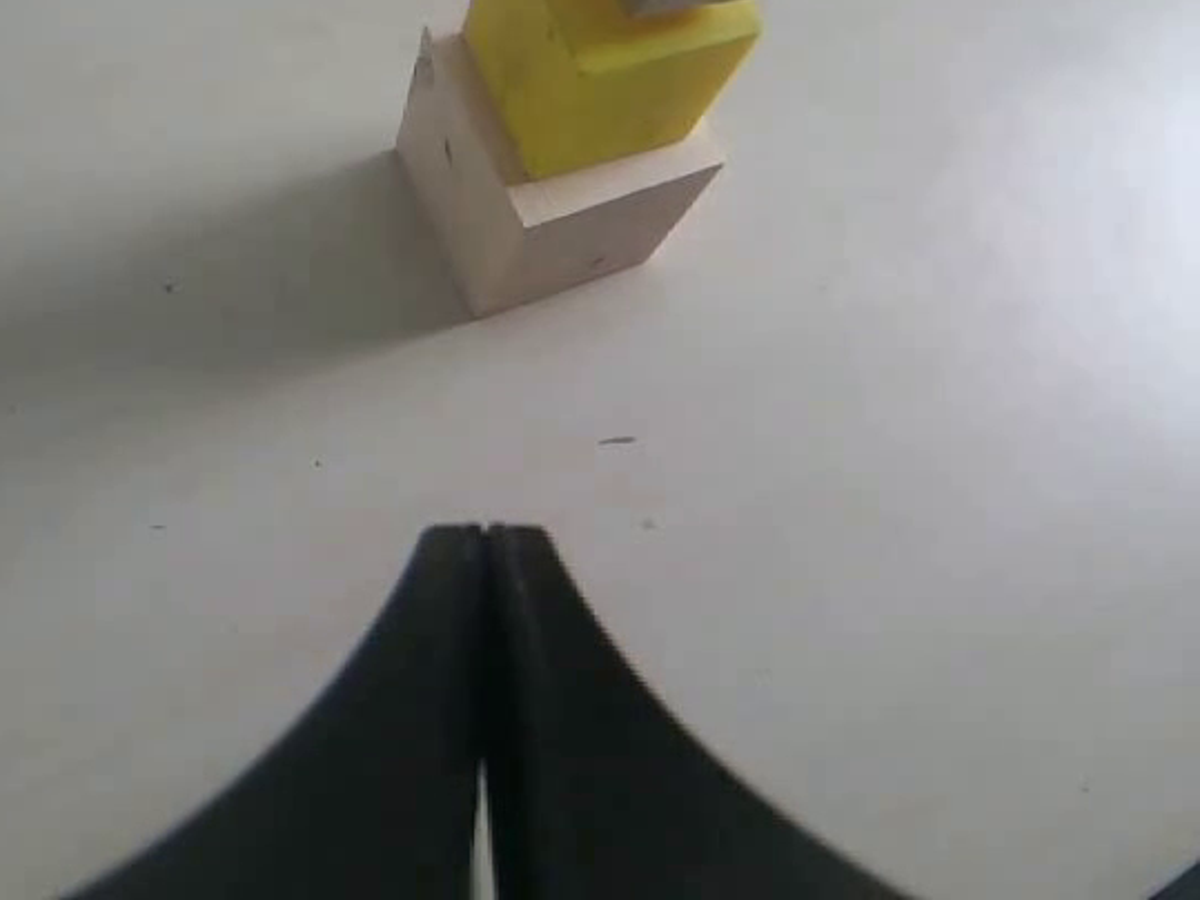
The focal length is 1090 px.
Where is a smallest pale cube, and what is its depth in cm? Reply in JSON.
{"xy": [524, 241], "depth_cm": 35.4}
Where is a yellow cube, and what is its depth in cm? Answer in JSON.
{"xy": [593, 85], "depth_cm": 30.1}
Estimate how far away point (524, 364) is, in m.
0.41
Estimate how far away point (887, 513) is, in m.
0.41
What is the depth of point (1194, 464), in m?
0.45
